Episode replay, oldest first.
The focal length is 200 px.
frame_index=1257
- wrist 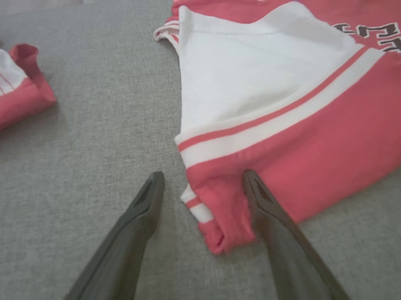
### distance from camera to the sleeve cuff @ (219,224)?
Around 84 millimetres

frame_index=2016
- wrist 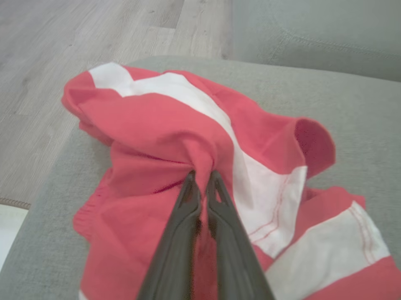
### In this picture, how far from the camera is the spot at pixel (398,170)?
Around 179 millimetres

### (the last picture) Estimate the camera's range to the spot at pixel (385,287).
Around 113 millimetres

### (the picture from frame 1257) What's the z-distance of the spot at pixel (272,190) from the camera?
Around 95 millimetres

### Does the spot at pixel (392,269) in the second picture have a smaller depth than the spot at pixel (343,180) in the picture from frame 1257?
No

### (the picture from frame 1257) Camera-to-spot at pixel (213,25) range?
Around 159 millimetres

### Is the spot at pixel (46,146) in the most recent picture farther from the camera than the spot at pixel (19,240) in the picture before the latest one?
Yes

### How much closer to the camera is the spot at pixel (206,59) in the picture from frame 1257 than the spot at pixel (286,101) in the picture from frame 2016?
90 millimetres

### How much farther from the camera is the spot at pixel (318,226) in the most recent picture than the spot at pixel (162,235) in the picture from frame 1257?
34 millimetres

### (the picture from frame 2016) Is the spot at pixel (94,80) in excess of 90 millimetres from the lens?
Yes

